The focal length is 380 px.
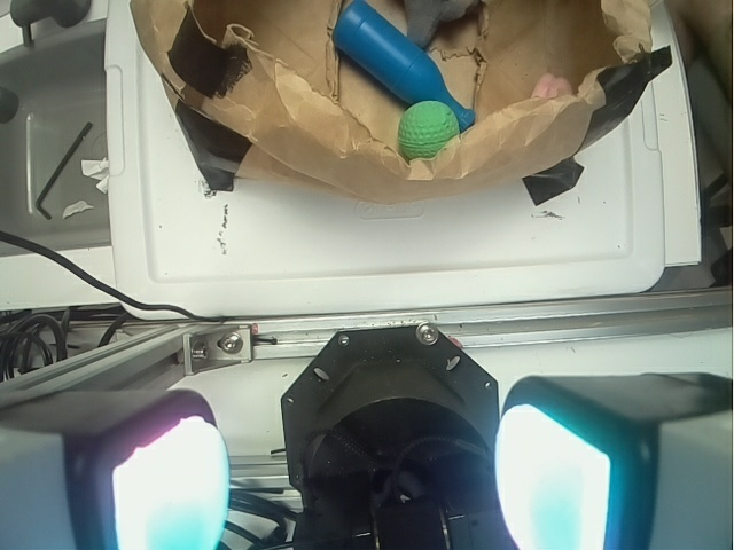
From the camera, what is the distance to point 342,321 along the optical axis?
30.3 cm

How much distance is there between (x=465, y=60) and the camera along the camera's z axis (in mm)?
284

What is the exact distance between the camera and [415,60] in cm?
26.4

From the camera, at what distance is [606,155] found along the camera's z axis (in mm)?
295

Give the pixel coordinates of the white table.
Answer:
(380,246)

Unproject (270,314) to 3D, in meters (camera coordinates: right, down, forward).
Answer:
(-0.063, 0.027, 0.305)

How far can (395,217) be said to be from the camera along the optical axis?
30.1 cm

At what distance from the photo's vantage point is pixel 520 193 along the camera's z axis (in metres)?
0.296

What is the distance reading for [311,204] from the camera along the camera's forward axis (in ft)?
0.999

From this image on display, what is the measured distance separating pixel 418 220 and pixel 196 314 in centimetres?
19.5

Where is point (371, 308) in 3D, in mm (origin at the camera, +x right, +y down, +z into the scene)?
(18, 22, 301)

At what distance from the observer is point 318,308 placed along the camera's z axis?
0.994 ft

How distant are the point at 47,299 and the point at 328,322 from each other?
0.257 meters
